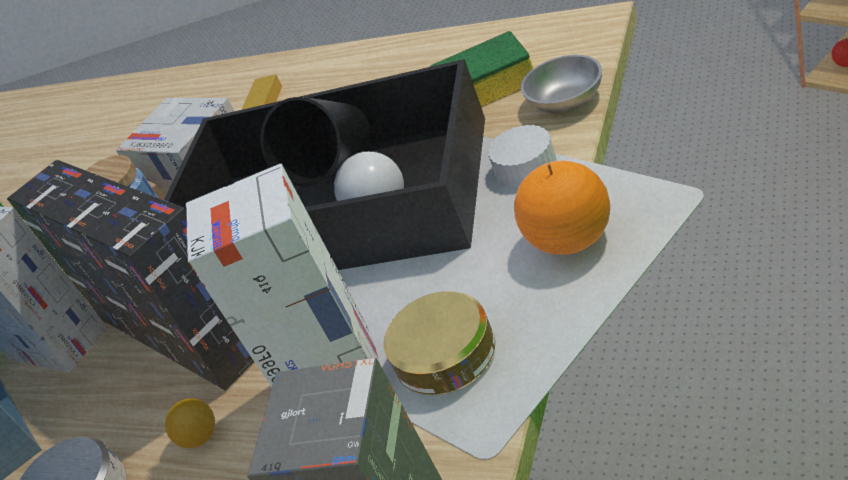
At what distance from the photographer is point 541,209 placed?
2.501 ft

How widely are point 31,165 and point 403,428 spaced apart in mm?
911

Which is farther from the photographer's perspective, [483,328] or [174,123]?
[174,123]

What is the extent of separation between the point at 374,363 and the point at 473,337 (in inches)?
8.34

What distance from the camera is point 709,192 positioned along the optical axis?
2093 millimetres

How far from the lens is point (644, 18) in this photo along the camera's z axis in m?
2.706

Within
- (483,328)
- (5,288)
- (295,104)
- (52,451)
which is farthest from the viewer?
(295,104)

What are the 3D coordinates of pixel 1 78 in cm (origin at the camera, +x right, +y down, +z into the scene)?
(-173.9, -66.5, 390.9)

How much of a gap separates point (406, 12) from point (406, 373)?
264.3cm

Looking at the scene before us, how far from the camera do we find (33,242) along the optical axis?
0.866 metres

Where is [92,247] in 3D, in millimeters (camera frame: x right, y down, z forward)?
(-269, 6, 770)

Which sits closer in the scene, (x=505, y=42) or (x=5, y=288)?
(x=5, y=288)

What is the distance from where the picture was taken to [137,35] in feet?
12.449

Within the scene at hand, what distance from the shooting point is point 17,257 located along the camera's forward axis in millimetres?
852

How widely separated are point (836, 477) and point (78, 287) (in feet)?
3.955

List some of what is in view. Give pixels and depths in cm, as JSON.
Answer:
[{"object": "ball", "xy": [190, 423], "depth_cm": 75.7}, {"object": "cap", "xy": [520, 153], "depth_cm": 88.5}]

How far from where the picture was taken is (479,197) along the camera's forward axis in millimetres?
903

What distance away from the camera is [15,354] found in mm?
937
